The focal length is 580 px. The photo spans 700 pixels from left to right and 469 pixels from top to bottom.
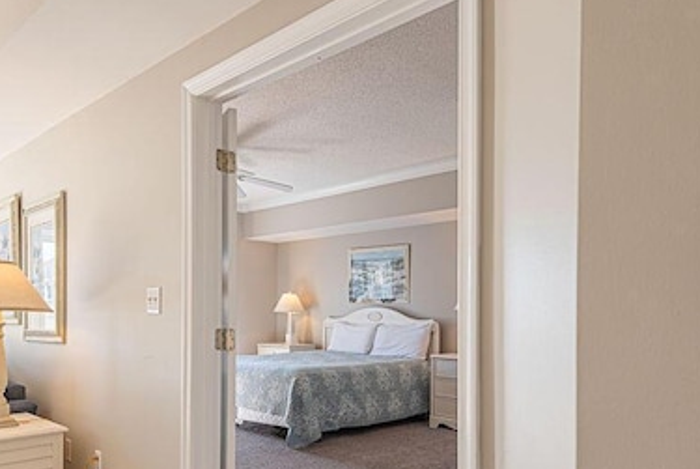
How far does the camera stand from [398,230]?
695cm

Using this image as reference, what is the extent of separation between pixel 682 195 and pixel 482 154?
2.46 feet

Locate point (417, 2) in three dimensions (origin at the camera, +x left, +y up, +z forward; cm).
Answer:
(-19, 61, 161)

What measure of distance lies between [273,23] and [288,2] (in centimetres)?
10

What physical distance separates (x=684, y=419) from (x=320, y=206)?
21.8 feet

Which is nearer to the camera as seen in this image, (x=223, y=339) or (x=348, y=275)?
(x=223, y=339)

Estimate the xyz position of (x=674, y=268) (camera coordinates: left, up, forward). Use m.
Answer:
(-0.35, -0.04, 0.59)

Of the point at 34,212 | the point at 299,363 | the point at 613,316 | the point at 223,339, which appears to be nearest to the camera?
the point at 613,316

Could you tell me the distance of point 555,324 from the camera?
700 mm

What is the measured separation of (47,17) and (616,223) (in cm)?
236

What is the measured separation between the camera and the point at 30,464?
2911mm

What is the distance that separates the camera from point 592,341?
2.13 feet

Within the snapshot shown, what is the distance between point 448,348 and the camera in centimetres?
621

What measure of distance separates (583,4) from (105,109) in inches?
111

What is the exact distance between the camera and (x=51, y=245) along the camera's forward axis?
360cm

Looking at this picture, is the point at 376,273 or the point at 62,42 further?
the point at 376,273

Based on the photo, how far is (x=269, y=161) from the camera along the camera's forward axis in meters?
5.69

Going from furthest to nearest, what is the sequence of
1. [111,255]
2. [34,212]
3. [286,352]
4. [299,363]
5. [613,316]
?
1. [286,352]
2. [299,363]
3. [34,212]
4. [111,255]
5. [613,316]

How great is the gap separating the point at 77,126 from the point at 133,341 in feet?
4.25

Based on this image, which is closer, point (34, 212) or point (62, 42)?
point (62, 42)

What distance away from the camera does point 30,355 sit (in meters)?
3.90

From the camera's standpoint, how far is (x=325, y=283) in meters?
7.88

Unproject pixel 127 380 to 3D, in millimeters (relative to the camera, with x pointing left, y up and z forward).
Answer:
(993, -675, 2797)
